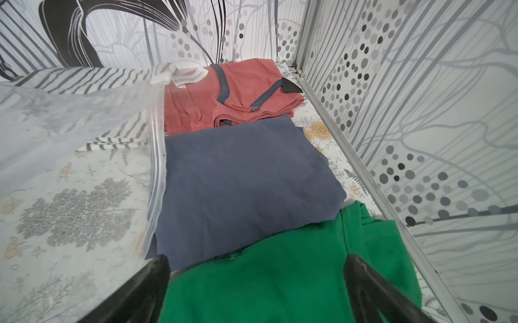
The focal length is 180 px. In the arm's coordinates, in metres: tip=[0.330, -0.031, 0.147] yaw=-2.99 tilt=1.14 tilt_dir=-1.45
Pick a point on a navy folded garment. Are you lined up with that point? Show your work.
Navy folded garment: pixel (244, 182)
Spot straight below the gripper: (249, 289)
Offset right in the image ≈ -0.012 m
Offset up in the image ≈ 0.108 m
Image right, in the arm's axes = (cos(yaw), sin(yaw)) = (cos(-2.99), sin(-2.99)) = (-0.989, -0.151)
Image up, in the arm's axes = (-sin(yaw), cos(yaw)) = (0.151, -0.989)
Move = offset right × image right + offset up × image up = -0.012 × (-0.989, -0.151) + 0.108 × (0.151, -0.989) = (0.028, -0.105) m
Target = tip + move = (0.330, -0.031) + (0.028, -0.105) = (0.358, -0.136) m
Length of the move = √(0.028² + (-0.105)²) = 0.109 m
Lined up (within 0.02 m)? 0.109 ≥ 0.02, so no
